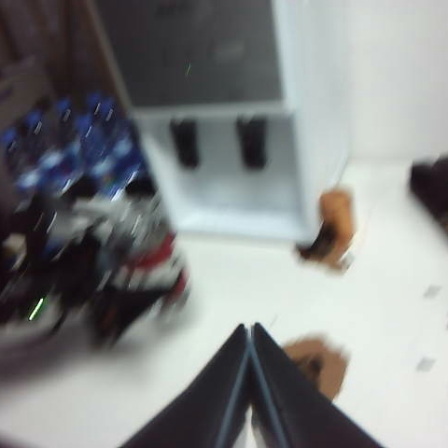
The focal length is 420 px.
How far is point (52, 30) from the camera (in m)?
2.164
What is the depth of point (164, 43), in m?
0.504
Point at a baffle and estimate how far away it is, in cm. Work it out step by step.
Location: (186, 142)
Opposite edges: (174, 145), (197, 143)
Apparent size = √((197 − 174)² + (145 − 143)²) = 23 px
Actual size ≈ 3.4 cm
Distance from the camera = focal length × actual size ÷ apparent size = 420 × 3.4 ÷ 23 = 62.1 cm
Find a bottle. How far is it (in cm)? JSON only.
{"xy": [147, 257], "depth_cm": 44.6}
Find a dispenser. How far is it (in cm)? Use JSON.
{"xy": [218, 57], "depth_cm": 49.0}
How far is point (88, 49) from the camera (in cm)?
216.8
